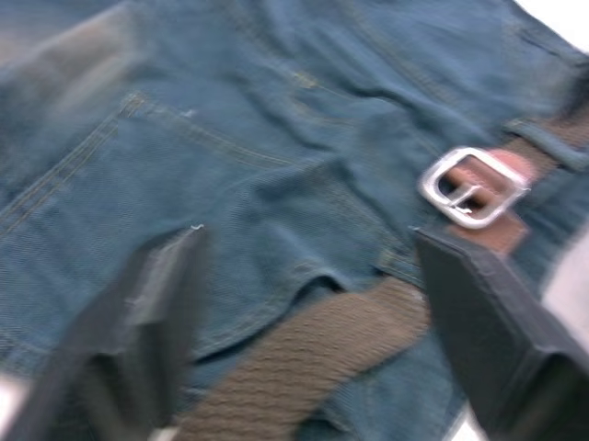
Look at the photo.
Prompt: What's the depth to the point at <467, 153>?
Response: It's about 21.4 cm away.

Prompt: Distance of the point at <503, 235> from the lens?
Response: Depth: 19.5 cm.

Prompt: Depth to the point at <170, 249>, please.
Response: Close to 7.5 cm.

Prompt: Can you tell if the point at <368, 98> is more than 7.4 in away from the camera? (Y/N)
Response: Y

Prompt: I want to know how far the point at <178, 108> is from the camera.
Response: 22.2 cm from the camera.

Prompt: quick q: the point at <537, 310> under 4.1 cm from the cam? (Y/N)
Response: N

